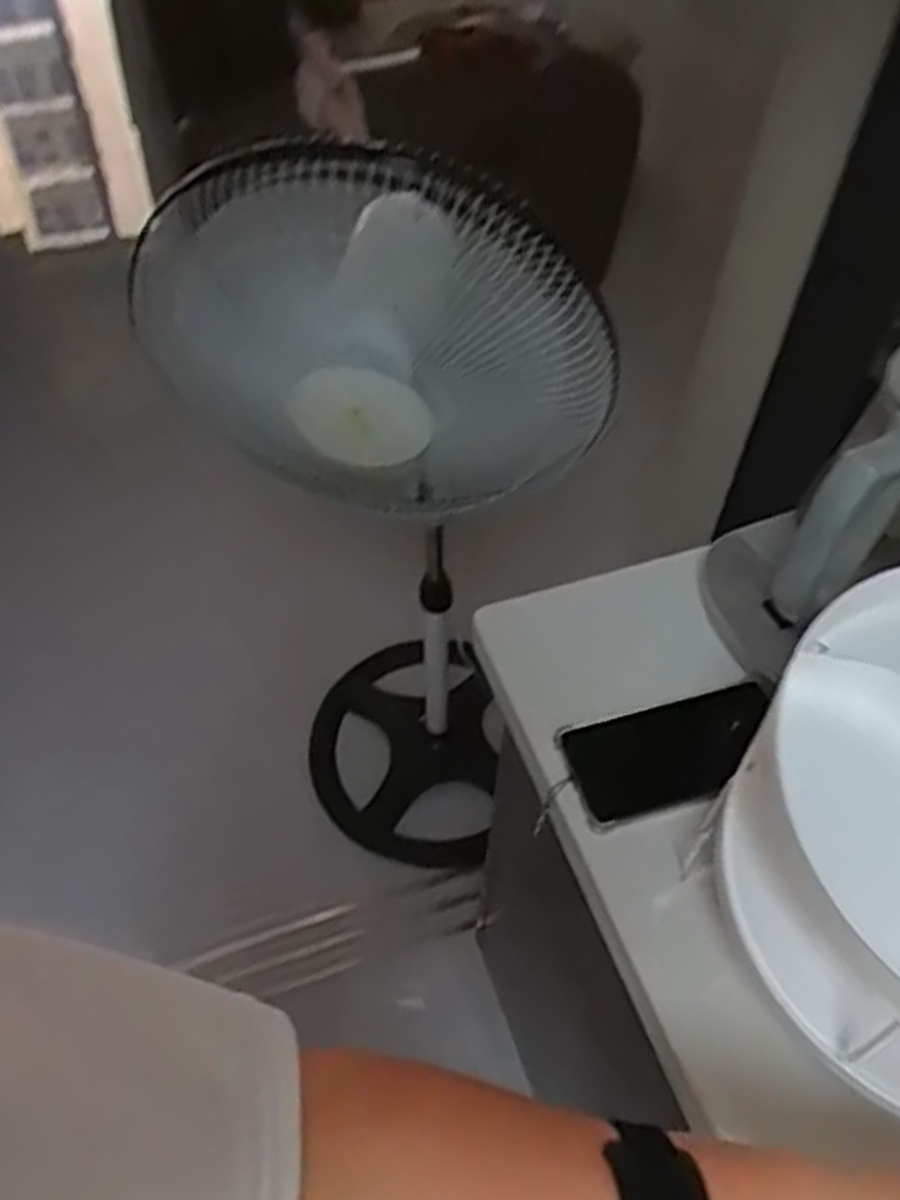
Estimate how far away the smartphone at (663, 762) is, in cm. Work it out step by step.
Opposite edges: (564, 757), (768, 703)
Physical size across the line of sight ≈ 14.9 cm
Size in pixels = √((768 - 564)² + (757 - 703)²) = 211 px
Focal length ≈ 920 px
Distance = focal length · physical size / size in pixels = 920 · 14.9 / 211 = 65.0 cm
